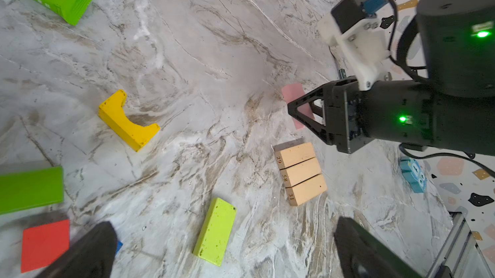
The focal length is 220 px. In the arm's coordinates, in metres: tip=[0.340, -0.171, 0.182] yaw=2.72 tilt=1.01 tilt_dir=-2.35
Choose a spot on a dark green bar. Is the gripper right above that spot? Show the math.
Dark green bar: pixel (13, 192)
Spot straight below the gripper: (144, 229)
Gap right in the picture ≈ -0.111 m
Gap up in the picture ≈ 0.028 m
Picture right, in the arm's axes = (cos(yaw), sin(yaw)) = (cos(2.72), sin(2.72)) = (-0.912, 0.409)
Picture up, in the arm's axes = (-sin(yaw), cos(yaw)) = (-0.409, -0.912)
Move = gap right * picture right + gap up * picture up = -0.111 * (-0.912, 0.409) + 0.028 * (-0.409, -0.912) = (0.090, -0.071) m
Goal = tip + move = (0.340, -0.171) + (0.090, -0.071) = (0.430, -0.242) m
Distance to move = sqrt(0.090^2 + (-0.071)^2) = 0.115 m
Lined up (within 0.02 m)? 0.115 >= 0.02, so no
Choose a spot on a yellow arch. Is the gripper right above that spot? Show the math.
Yellow arch: pixel (125, 123)
Spot straight below the gripper: (144, 229)
Gap right in the picture ≈ -0.038 m
Gap up in the picture ≈ 0.092 m
Picture right, in the arm's axes = (cos(yaw), sin(yaw)) = (cos(2.72), sin(2.72)) = (-0.912, 0.409)
Picture up, in the arm's axes = (-sin(yaw), cos(yaw)) = (-0.409, -0.912)
Move = gap right * picture right + gap up * picture up = -0.038 * (-0.912, 0.409) + 0.092 * (-0.409, -0.912) = (-0.003, -0.099) m
Goal = tip + move = (0.340, -0.171) + (-0.003, -0.099) = (0.337, -0.270) m
Distance to move = sqrt((-0.003)^2 + (-0.099)^2) = 0.099 m
Lined up (within 0.02 m)? 0.099 >= 0.02, so no
